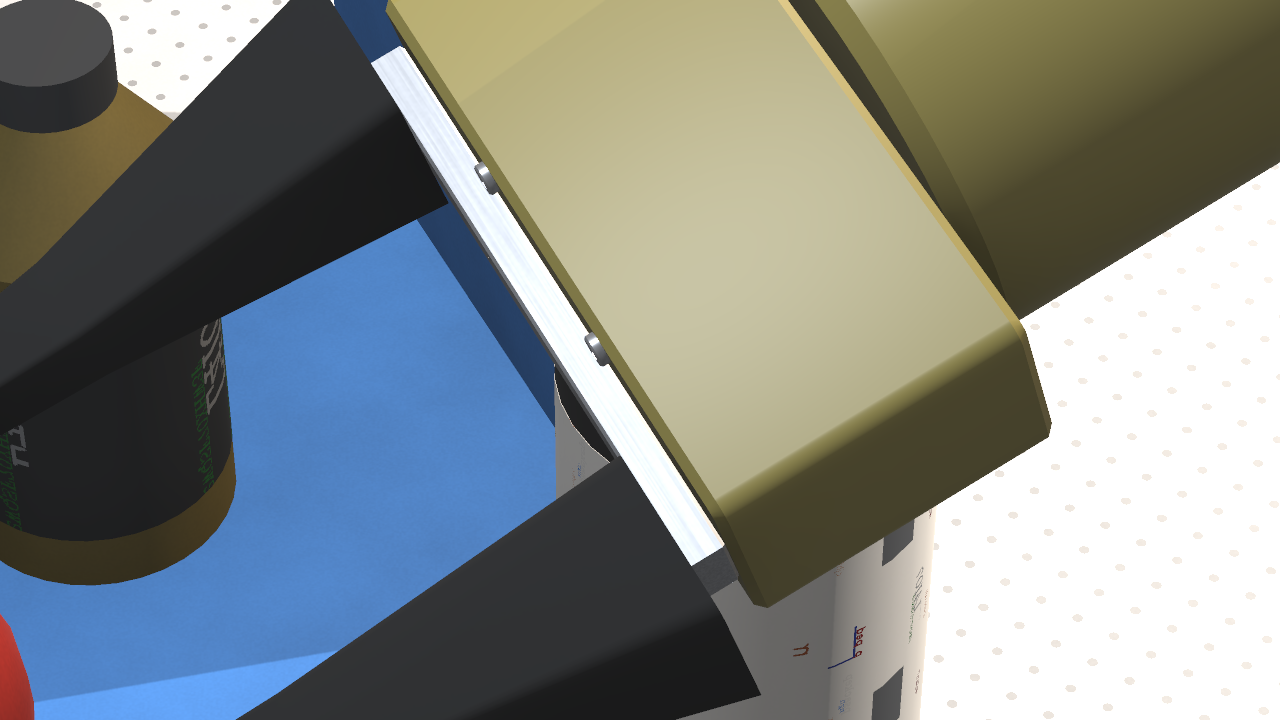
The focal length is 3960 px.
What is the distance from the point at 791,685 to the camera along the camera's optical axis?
77.6 centimetres

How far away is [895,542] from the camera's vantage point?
764 mm

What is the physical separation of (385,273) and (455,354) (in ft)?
0.113

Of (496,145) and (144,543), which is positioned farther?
(144,543)

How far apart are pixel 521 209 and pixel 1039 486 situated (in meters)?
0.409

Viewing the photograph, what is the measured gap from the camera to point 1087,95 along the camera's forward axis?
54.3 cm

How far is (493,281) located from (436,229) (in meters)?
0.037

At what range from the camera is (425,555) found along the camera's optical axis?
92.4 centimetres

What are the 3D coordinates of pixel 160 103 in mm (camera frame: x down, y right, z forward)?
(-68, -127, 1052)

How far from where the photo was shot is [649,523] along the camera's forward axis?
1.756ft

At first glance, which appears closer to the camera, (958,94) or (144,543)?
(958,94)

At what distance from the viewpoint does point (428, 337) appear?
97.7 cm

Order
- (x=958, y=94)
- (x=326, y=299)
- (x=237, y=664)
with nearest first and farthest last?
1. (x=958, y=94)
2. (x=237, y=664)
3. (x=326, y=299)

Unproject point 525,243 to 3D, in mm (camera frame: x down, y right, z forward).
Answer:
(-17, -17, 572)

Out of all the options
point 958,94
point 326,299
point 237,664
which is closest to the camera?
point 958,94

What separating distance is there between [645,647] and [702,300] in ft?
0.166

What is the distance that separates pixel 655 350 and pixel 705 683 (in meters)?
0.046

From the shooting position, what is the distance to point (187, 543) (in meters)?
0.921

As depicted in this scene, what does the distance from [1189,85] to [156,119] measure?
37.2cm

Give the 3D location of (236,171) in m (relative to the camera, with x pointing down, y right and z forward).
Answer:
(-0.028, -0.059, 0.581)

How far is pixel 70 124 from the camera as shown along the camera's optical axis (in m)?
0.844

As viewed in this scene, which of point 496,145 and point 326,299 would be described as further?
point 326,299

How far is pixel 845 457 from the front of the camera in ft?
1.758
